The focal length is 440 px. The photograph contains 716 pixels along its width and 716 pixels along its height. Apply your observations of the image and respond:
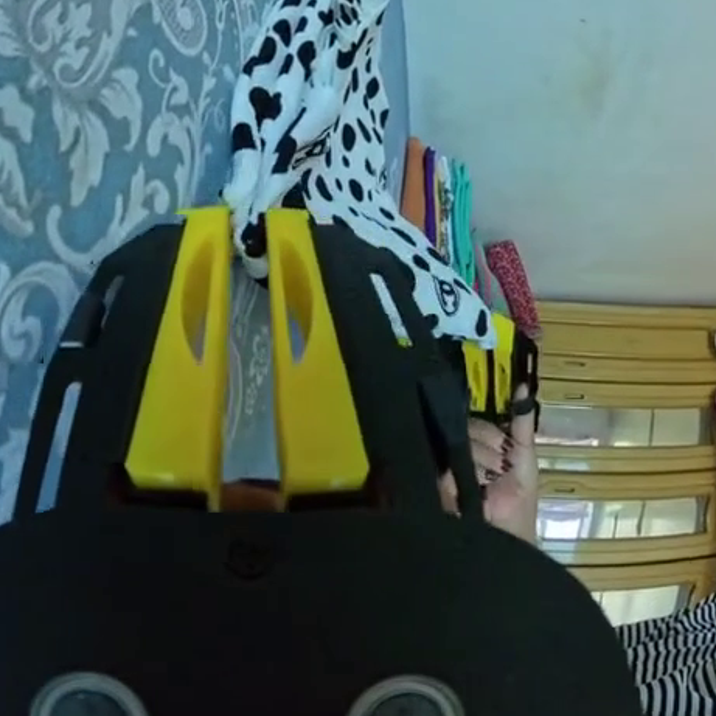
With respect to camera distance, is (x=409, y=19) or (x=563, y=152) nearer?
(x=409, y=19)

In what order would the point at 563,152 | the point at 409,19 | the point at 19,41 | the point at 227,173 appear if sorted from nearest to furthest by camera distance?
1. the point at 19,41
2. the point at 227,173
3. the point at 409,19
4. the point at 563,152

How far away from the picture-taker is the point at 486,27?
3.535 feet

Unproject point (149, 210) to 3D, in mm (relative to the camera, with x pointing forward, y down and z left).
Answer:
(198, -73, 107)

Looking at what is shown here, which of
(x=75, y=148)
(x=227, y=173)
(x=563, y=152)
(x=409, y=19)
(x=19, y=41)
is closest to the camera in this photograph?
(x=19, y=41)

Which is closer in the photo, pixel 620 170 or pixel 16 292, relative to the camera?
pixel 16 292

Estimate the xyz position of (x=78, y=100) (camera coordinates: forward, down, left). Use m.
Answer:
(0.131, -0.102, 0.114)

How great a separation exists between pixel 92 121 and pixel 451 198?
1400mm

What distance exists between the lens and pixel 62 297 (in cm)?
15.1

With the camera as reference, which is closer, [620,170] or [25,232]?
[25,232]

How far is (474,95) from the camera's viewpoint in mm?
1357

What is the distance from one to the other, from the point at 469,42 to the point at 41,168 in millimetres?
1446

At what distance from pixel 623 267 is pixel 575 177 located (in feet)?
2.956

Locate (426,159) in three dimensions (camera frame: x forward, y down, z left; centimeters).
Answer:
(141.3, -66.4, -26.1)

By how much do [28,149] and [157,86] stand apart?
96 millimetres

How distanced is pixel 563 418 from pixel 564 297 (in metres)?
0.765

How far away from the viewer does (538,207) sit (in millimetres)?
1935

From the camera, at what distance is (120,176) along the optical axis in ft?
0.559

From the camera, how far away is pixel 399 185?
4.374 feet

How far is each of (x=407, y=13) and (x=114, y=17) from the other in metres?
1.289

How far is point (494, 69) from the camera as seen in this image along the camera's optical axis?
1.232 meters

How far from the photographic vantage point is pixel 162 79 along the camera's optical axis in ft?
0.592

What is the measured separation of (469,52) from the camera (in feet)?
3.862
